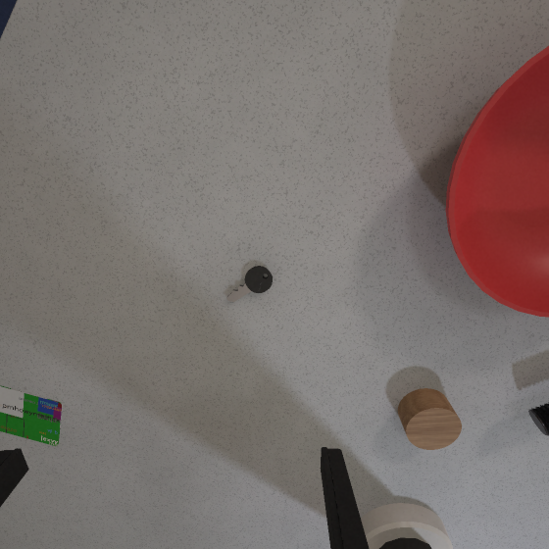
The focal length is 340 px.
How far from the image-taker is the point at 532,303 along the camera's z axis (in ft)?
0.671

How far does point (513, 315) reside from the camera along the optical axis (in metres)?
0.249

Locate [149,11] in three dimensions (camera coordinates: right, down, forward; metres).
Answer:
(-0.073, -0.153, 0.195)

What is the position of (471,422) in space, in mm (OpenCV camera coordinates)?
(166, 125, 284)

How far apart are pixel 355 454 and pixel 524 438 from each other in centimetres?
14.3

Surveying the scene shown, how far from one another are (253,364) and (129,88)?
0.213 meters

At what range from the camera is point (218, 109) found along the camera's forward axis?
211 millimetres

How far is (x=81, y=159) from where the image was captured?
22.6cm

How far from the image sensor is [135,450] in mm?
315

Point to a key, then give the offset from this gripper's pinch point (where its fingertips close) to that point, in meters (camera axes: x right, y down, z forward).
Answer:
(253,283), offset (0.019, -0.056, 0.132)

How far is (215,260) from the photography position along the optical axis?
0.806ft

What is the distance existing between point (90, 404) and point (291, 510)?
0.218m

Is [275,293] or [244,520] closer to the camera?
[275,293]

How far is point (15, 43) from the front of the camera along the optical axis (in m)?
0.204

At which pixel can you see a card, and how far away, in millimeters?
[29, 416], 306 millimeters

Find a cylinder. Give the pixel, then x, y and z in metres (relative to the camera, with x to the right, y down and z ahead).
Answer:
(428, 419), at (0.119, 0.111, 0.258)

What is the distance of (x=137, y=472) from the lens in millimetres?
324

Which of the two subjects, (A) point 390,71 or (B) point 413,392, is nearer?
(A) point 390,71

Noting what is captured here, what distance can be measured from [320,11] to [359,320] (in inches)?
7.86

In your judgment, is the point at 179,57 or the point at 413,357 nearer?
the point at 179,57
